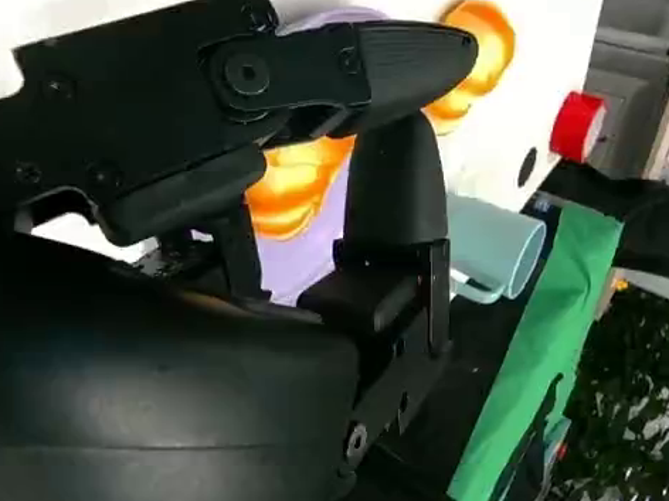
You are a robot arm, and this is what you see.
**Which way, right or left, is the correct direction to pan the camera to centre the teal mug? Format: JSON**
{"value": "right"}

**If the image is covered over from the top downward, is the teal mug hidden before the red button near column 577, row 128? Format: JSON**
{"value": "no"}

